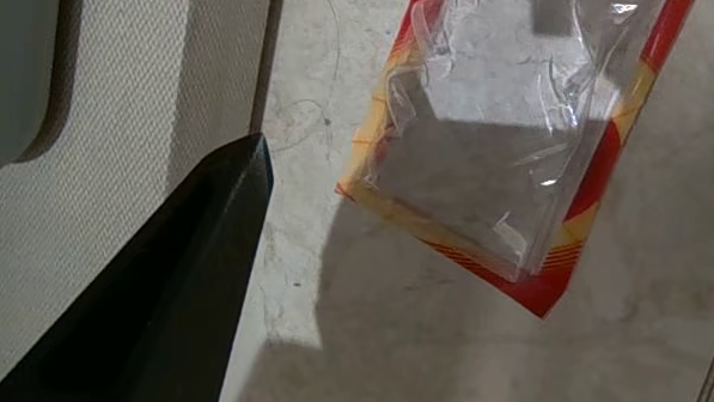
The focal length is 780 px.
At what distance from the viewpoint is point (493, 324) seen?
20.6 cm

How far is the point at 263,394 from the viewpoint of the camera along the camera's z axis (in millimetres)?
243

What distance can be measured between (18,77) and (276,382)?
0.360 feet

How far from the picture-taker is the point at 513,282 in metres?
0.202

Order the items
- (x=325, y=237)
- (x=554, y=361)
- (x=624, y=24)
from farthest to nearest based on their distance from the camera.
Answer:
(x=325, y=237) > (x=554, y=361) > (x=624, y=24)

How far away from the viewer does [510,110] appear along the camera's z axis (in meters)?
0.194

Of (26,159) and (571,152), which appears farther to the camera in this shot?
(26,159)

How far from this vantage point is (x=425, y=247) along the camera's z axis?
0.694 ft

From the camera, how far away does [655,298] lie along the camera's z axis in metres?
0.185

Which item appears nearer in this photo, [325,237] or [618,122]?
[618,122]

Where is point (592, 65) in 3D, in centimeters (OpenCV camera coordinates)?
(5.7, -3.3, 18.3)

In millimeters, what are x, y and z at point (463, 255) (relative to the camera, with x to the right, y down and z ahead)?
(29, 15, 207)

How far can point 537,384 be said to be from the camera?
0.667 feet

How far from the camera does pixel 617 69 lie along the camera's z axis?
0.591 feet

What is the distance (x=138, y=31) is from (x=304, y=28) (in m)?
0.043

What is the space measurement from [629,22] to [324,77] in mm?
83

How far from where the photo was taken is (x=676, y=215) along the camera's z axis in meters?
0.179

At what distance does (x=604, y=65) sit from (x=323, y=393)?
12.4 centimetres

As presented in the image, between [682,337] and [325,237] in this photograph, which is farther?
[325,237]

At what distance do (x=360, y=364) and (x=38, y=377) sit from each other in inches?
5.97

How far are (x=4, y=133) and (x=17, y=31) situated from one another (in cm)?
2.4

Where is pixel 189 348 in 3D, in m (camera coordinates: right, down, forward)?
(-0.019, 0.017, 0.094)

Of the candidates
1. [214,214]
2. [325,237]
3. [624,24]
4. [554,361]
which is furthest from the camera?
[325,237]
